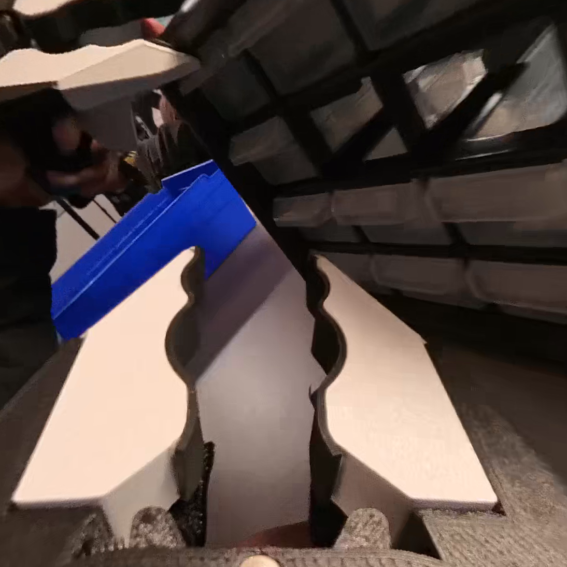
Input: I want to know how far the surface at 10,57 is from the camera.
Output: Roughly 0.197m
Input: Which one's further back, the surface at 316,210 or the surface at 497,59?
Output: The surface at 316,210
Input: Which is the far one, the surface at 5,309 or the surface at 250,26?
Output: The surface at 5,309
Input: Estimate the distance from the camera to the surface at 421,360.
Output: Roughly 0.092m
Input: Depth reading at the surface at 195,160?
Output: Roughly 2.184m
